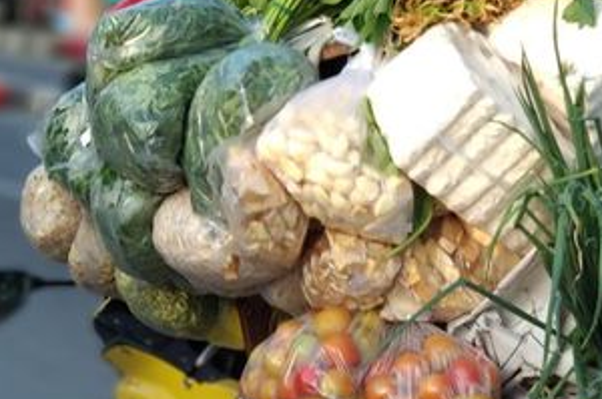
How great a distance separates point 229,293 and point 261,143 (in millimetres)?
235

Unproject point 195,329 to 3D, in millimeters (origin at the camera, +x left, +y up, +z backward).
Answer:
(139, -173, -2143)

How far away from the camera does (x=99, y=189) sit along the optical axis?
1.99 meters

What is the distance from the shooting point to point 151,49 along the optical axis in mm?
1953

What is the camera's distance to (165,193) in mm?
1950

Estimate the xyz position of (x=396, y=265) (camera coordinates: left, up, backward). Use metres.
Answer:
(-0.11, -0.08, -1.84)

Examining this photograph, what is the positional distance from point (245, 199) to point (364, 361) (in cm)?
23

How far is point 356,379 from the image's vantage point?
1.83 meters

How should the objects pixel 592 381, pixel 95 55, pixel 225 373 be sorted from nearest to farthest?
pixel 592 381, pixel 95 55, pixel 225 373

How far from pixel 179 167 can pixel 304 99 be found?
19 cm

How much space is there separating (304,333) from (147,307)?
1.03 feet

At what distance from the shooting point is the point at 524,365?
183cm

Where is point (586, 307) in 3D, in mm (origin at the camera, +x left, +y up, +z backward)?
(-310, -117, -1715)

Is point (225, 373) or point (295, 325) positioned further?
point (225, 373)

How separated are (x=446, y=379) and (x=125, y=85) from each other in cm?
52

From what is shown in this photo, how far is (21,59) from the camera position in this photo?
2781cm

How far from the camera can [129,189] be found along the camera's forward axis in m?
1.96

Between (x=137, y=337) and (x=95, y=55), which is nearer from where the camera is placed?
(x=95, y=55)

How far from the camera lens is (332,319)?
73.3 inches

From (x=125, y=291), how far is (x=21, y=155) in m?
12.6

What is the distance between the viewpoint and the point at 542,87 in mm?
1764

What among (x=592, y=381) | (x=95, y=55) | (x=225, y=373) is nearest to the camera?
(x=592, y=381)
